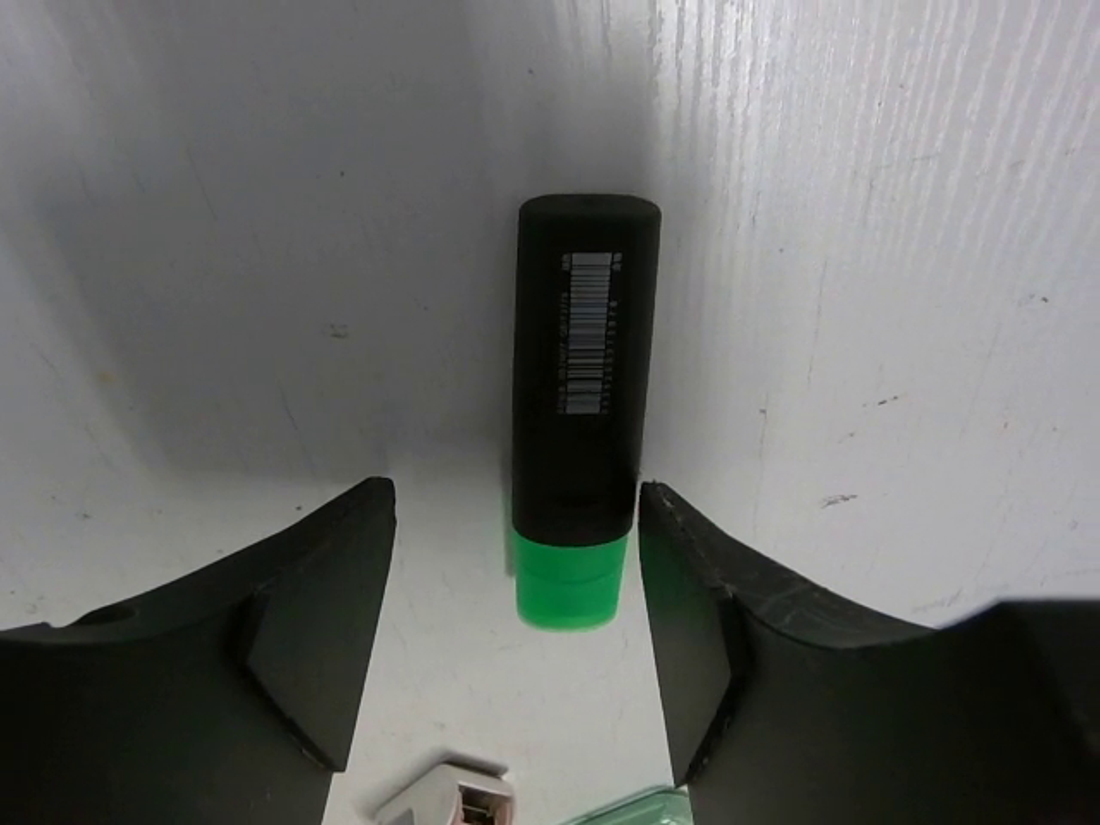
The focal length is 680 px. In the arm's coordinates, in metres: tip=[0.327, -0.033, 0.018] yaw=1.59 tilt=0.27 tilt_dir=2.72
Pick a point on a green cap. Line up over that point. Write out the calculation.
Green cap: pixel (568, 585)
Spot straight below the gripper: (512, 494)
Error right in the image ≈ 0.012 m
Error up in the image ≈ -0.021 m
Image right, in the arm's axes = (cos(yaw), sin(yaw)) = (cos(1.59), sin(1.59)) = (-0.019, 1.000)
Image up, in the arm's axes = (-sin(yaw), cos(yaw)) = (-1.000, -0.019)
Move = error right × image right + error up × image up = 0.012 × (-0.019, 1.000) + (-0.021) × (-1.000, -0.019) = (0.021, 0.012) m
Target = tip + move = (0.327, -0.033) + (0.021, 0.012) = (0.348, -0.021) m
Distance to move = √(0.021² + 0.012²) = 0.024 m
Already lined up (within 0.02 m)? 0.024 ≥ 0.02, so no
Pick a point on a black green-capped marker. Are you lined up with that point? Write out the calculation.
Black green-capped marker: pixel (586, 265)
Spot straight below the gripper: (512, 494)
Error right in the image ≈ 0.014 m
Error up in the image ≈ 0.055 m
Image right, in the arm's axes = (cos(yaw), sin(yaw)) = (cos(1.59), sin(1.59)) = (-0.019, 1.000)
Image up, in the arm's axes = (-sin(yaw), cos(yaw)) = (-1.000, -0.019)
Move = error right × image right + error up × image up = 0.014 × (-0.019, 1.000) + 0.055 × (-1.000, -0.019) = (-0.055, 0.013) m
Target = tip + move = (0.327, -0.033) + (-0.055, 0.013) = (0.272, -0.020) m
Distance to move = √((-0.055)² + 0.013²) = 0.057 m
Lined up (within 0.02 m)? 0.057 ≥ 0.02, so no
